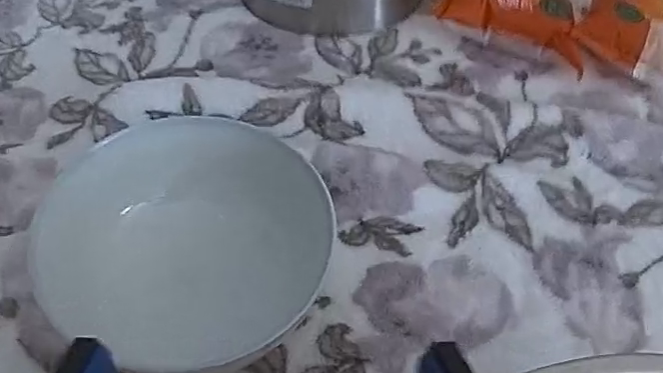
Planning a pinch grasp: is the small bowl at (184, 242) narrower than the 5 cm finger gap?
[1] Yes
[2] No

2

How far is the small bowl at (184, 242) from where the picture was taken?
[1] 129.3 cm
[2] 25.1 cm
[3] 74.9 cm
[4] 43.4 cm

2

